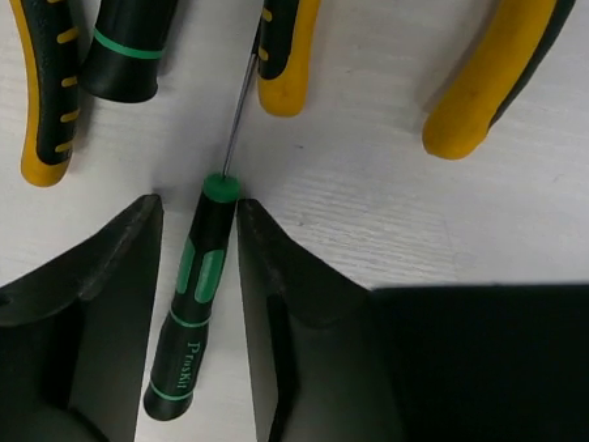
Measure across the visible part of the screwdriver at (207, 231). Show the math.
True size ≈ 1.2 cm
Edges: (191, 228), (229, 237)
Size in the image = √((229 − 191)² + (237 − 228)²) = 39 px
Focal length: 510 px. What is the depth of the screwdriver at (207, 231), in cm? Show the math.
Depth = focal length × true size ÷ size in the image = 510 × 1.2 ÷ 39 = 15.7 cm
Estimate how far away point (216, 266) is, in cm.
14.9
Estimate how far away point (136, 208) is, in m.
0.131
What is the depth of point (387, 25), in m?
0.119
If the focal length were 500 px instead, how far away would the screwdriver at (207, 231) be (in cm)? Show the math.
Depth = focal length × true size ÷ size in the image = 500 × 1.2 ÷ 39 = 15.4 cm
